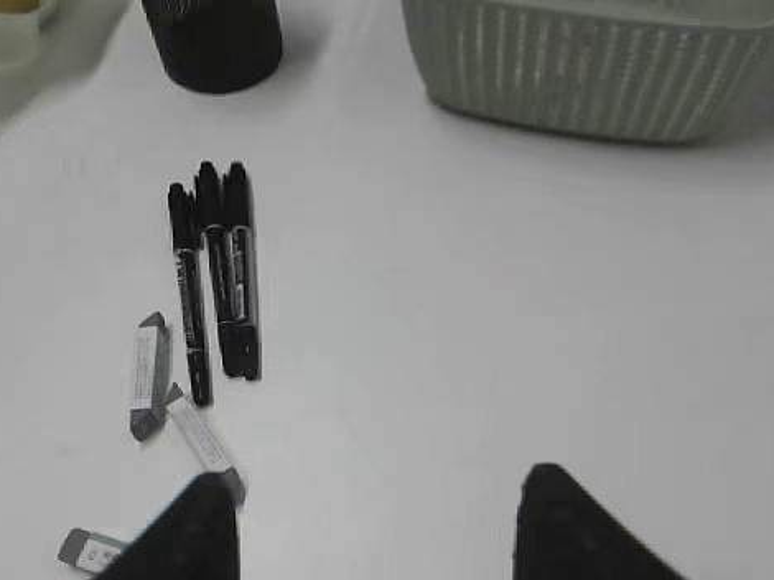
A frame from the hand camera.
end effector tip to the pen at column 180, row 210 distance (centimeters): 34.2
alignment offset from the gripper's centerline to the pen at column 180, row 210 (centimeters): left: 9.9, then down: 2.9
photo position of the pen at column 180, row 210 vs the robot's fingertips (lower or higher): higher
